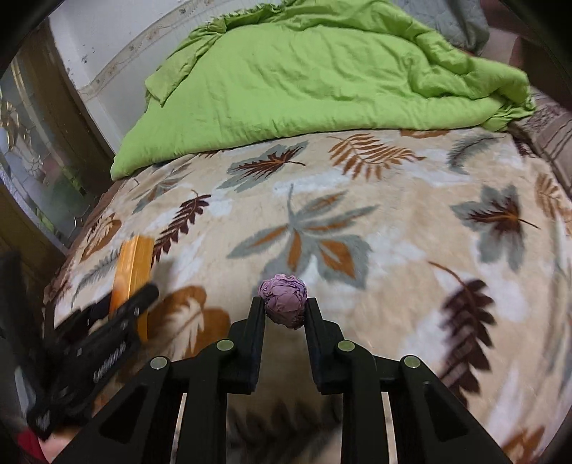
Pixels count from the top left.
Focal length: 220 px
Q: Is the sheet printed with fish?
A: No, the sheet is printed with leaves.
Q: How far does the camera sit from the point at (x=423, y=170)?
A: Approximately 0.243 m.
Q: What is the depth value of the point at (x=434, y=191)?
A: It's about 0.216 m away.
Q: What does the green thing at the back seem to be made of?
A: It seems to be made of soft fabric.
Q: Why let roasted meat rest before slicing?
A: Resting helps the meat hold on to its juices when it is cut.
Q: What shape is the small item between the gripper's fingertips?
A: Roughly round, like a ball
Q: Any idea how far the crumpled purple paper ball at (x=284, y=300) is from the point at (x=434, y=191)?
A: Approximately 0.233 m.
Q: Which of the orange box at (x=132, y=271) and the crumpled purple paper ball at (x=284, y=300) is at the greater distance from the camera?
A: The orange box is more distant.
